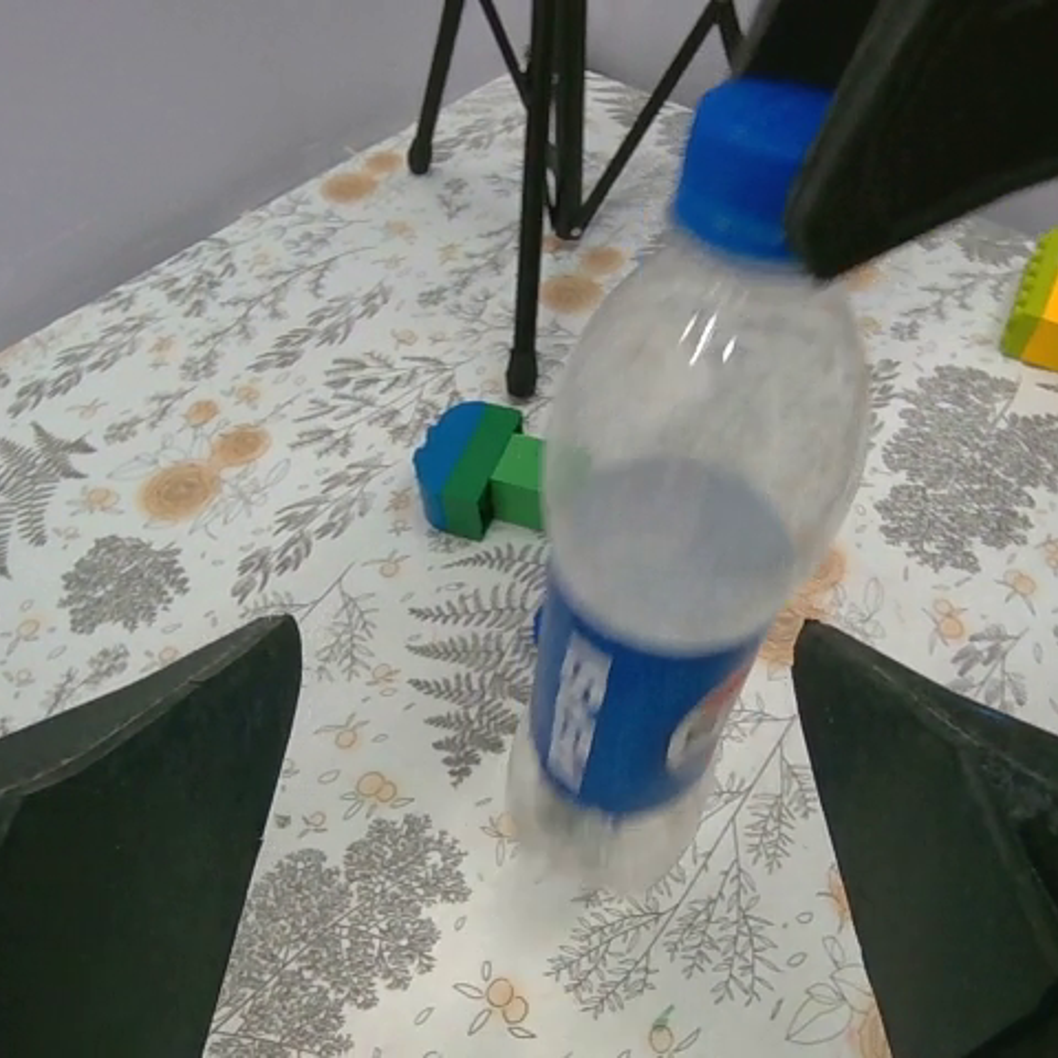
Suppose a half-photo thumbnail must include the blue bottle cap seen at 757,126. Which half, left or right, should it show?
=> Right.
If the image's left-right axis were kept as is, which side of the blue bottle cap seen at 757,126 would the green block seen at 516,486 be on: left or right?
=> Left.
